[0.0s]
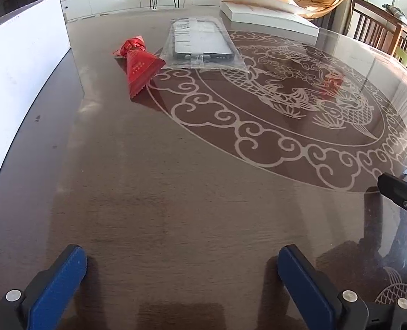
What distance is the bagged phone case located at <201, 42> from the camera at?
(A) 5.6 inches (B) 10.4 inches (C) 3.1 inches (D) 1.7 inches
B
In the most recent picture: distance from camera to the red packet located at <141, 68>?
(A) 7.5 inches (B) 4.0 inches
A
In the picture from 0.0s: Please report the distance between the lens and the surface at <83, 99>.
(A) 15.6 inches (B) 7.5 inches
B
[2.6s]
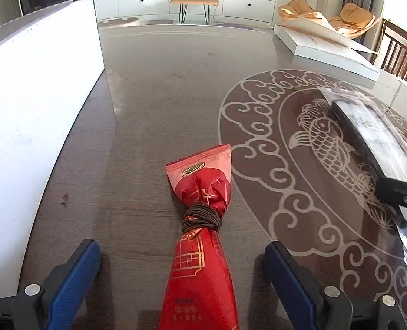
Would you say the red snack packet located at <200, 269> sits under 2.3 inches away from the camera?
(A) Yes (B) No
B
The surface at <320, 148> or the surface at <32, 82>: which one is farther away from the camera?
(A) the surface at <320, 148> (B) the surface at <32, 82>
A
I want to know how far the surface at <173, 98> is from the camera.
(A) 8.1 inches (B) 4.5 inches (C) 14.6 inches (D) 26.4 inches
A
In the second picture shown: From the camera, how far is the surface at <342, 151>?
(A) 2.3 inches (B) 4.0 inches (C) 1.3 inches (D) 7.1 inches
D
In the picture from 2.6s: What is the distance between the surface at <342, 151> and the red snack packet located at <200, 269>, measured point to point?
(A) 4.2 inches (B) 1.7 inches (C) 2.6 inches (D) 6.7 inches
D
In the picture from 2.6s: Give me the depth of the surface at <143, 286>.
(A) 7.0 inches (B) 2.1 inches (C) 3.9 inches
C
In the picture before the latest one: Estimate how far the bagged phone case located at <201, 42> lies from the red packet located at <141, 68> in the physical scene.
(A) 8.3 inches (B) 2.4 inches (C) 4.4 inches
C
